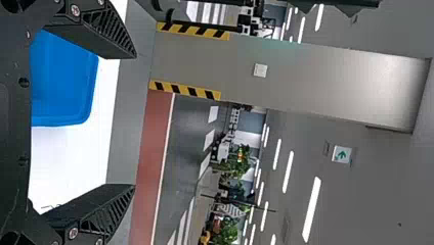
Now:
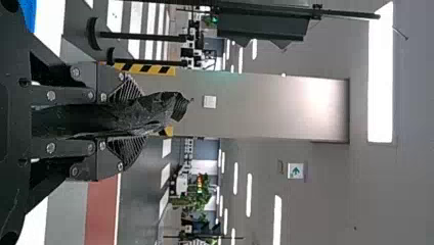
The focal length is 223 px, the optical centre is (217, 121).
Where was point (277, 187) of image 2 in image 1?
[319, 168]
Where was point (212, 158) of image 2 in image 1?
[256, 131]
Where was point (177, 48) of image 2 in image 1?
[235, 13]
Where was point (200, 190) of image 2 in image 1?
[240, 159]
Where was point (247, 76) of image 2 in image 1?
[304, 46]
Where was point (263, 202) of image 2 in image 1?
[301, 181]
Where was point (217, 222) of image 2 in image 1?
[252, 192]
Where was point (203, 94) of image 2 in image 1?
[254, 62]
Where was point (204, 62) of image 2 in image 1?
[261, 32]
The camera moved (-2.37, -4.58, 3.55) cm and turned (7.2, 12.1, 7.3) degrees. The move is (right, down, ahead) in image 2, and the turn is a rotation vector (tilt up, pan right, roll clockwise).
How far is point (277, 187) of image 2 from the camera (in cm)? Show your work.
In image 1: (319, 168)
Lens distortion: small
Without the rotation = (319, 168) rotated by (-7.2, -12.1, -7.3) degrees = (275, 184)
Disparity in y = 184 − 187 = -3 px, too small to triangulate
Depth ≈ 421.6 cm
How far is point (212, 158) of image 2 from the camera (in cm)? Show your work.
In image 1: (256, 131)
Lens distortion: small
Without the rotation = (256, 131) rotated by (-7.2, -12.1, -7.3) degrees = (212, 157)
Disparity in y = 157 − 158 = -1 px, too small to triangulate
Depth ≈ 839.5 cm
